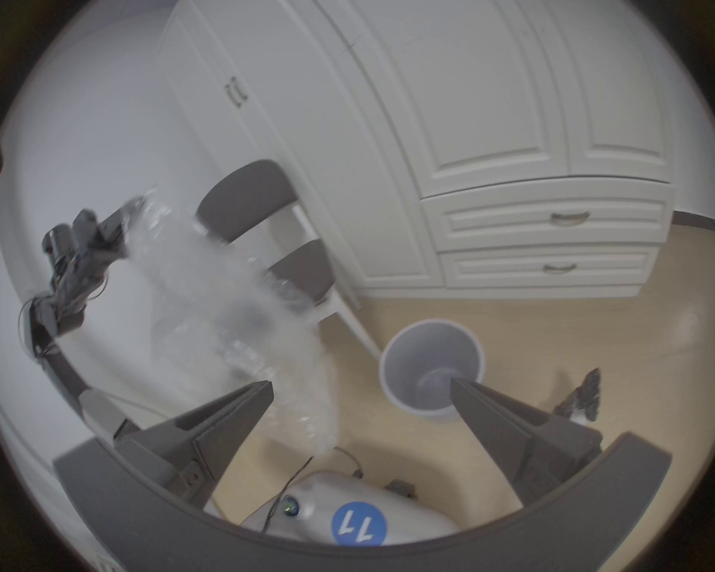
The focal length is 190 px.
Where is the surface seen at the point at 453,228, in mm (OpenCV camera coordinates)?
(281, -168, 514)

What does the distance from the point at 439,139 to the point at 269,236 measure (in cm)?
89.2

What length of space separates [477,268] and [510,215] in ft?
0.720

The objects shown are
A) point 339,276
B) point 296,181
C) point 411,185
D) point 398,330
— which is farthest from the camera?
point 339,276

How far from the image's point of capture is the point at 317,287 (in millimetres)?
425

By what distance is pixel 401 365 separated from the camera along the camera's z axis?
1.623 feet

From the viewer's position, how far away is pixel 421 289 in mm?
789

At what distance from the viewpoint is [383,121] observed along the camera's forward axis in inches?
15.20

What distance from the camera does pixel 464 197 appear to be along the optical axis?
1.422ft

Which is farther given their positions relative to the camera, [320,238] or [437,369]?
[320,238]

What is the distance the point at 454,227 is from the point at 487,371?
445mm

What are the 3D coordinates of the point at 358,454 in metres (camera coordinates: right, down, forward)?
(0.002, 0.521, 0.482)

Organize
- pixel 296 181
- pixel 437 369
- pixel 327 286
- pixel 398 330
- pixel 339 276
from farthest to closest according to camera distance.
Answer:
1. pixel 339 276
2. pixel 398 330
3. pixel 296 181
4. pixel 437 369
5. pixel 327 286

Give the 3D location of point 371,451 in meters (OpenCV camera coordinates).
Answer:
(0.044, 0.499, 0.476)

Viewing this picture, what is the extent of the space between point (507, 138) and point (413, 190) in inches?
10.82

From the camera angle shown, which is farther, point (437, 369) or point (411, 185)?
point (437, 369)

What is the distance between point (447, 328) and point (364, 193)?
0.458 metres

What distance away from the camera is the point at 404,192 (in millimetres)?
510

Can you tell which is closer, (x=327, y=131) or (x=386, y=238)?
(x=327, y=131)

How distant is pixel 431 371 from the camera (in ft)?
1.854

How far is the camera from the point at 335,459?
0.494 m

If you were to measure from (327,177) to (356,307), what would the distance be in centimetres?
61.6

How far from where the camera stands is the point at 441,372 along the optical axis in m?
0.554
